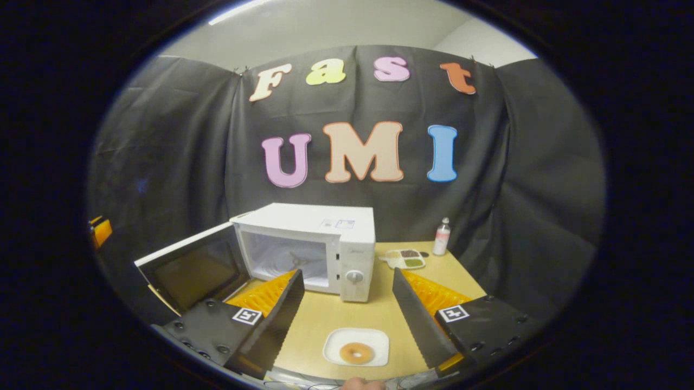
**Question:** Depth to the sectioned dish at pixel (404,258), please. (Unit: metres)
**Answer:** 0.650 m

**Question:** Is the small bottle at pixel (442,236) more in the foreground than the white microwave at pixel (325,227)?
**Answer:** no

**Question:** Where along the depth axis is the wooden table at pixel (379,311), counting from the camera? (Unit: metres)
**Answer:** 0.388 m

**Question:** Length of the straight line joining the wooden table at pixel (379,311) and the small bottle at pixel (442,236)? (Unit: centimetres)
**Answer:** 45.1 cm

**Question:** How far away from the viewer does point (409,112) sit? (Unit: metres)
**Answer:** 0.718 m

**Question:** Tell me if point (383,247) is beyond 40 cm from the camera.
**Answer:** yes

